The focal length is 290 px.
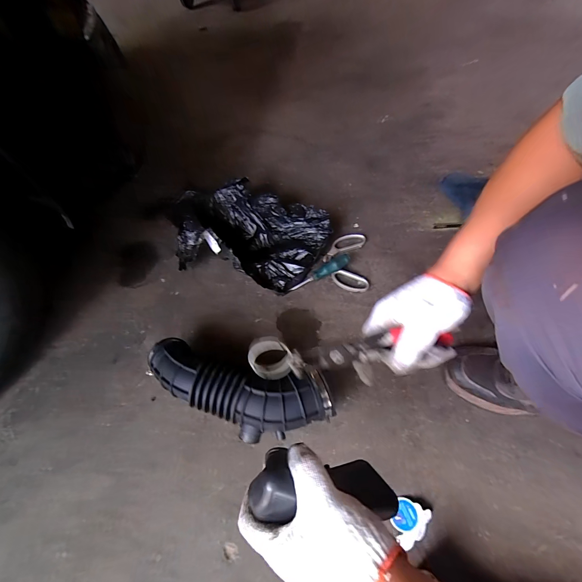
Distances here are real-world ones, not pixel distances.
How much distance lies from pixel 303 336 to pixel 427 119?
1.03 m

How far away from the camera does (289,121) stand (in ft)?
4.06

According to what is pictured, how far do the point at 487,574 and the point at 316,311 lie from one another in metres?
0.48

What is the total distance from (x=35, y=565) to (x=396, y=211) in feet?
3.31

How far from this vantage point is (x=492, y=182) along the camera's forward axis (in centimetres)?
37.3

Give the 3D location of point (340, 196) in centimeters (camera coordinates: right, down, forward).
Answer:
(14.7, -28.0, 86.4)

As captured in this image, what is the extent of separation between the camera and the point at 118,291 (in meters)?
0.72

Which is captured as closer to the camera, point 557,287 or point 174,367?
point 557,287

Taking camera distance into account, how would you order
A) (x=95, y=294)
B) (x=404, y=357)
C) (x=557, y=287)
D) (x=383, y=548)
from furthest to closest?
(x=95, y=294)
(x=404, y=357)
(x=383, y=548)
(x=557, y=287)

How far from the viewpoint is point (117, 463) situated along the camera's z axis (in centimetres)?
51.1

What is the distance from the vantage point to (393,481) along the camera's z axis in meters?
0.47

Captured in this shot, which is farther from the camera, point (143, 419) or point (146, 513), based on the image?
point (143, 419)

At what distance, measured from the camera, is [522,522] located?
17.39 inches

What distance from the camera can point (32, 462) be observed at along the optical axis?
20.65 inches

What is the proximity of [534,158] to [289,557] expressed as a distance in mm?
488

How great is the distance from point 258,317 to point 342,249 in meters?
0.27

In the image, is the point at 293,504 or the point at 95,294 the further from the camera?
the point at 95,294

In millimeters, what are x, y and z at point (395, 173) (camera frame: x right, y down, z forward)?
(330, -372, 925)

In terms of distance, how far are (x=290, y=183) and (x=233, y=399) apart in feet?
2.21

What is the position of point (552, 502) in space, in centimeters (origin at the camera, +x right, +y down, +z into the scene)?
(40.7, 33.0, 45.4)

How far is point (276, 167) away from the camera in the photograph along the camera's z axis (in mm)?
944

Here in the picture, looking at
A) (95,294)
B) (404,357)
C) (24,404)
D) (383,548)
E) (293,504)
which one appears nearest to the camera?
(383,548)

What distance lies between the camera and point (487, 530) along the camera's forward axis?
437mm
